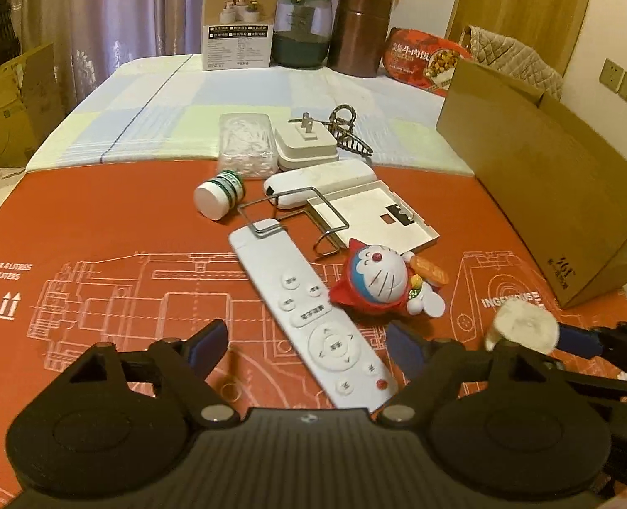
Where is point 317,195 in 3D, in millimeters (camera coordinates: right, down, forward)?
(4, -52, 270)

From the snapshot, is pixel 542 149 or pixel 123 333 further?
pixel 542 149

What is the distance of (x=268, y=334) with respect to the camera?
0.613ft

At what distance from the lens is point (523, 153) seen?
266mm

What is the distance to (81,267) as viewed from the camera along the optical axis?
0.19 meters

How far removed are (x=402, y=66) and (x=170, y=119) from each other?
1.584 feet

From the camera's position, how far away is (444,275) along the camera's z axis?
0.19 meters

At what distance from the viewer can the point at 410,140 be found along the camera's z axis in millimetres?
390

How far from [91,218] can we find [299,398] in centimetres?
22.9

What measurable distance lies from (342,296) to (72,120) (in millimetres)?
465

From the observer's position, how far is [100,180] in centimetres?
26.0

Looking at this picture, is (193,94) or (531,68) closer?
(193,94)

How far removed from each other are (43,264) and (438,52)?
727 mm

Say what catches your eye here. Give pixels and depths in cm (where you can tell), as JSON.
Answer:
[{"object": "wire stand", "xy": [291, 212]}, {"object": "flat white tray", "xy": [375, 218], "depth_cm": 27.1}, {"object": "clear box", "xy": [246, 145]}, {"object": "Doraemon toy", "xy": [383, 276], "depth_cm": 17.6}, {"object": "white remote", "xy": [312, 313], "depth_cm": 18.2}, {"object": "charger", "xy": [306, 145], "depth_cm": 28.8}]

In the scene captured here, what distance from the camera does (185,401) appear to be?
0.210ft

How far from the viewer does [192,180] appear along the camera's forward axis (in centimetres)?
27.5

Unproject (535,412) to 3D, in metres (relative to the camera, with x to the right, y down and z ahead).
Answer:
(0.050, 0.036, 0.050)

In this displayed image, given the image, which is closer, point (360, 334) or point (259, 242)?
point (360, 334)
